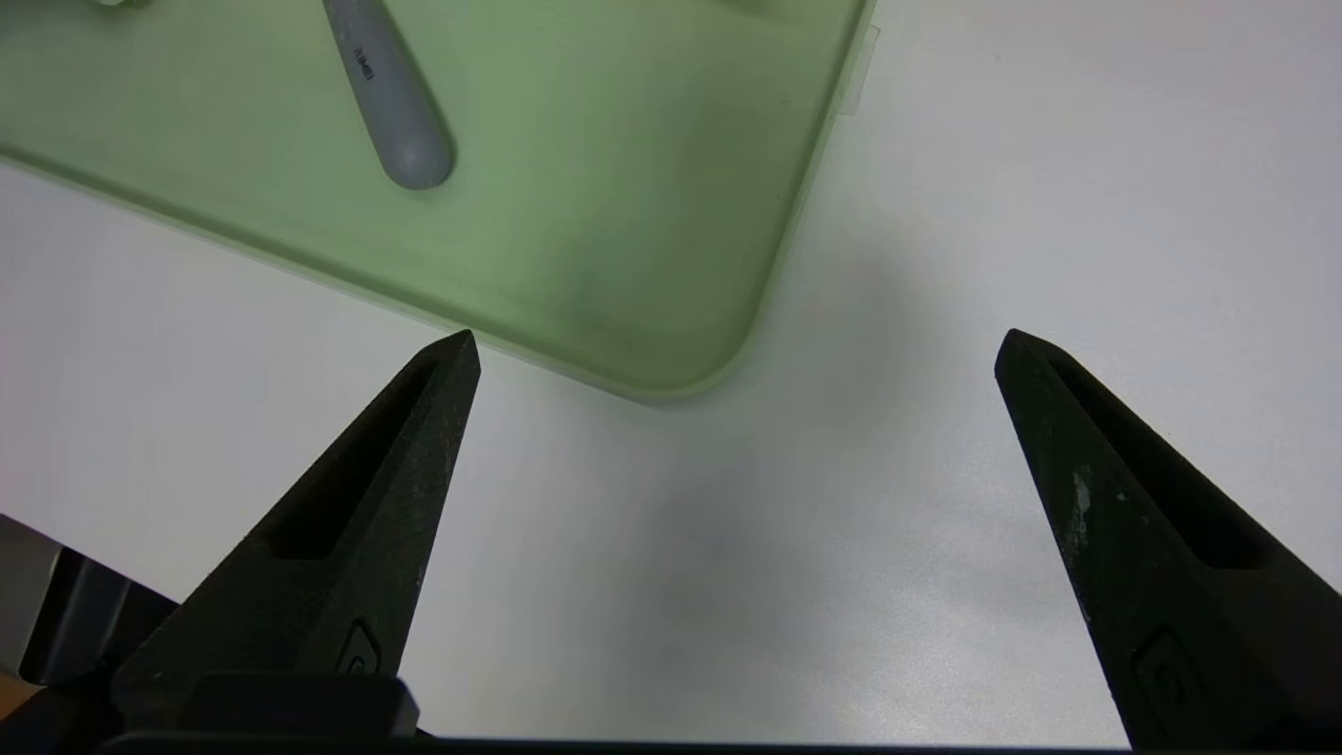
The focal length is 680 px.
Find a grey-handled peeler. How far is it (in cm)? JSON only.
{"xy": [403, 124], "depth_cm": 22.8}
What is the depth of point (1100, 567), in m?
0.084
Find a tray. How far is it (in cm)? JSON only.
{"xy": [641, 108], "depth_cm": 23.4}
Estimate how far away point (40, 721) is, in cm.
28.0
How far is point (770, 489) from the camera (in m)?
0.222
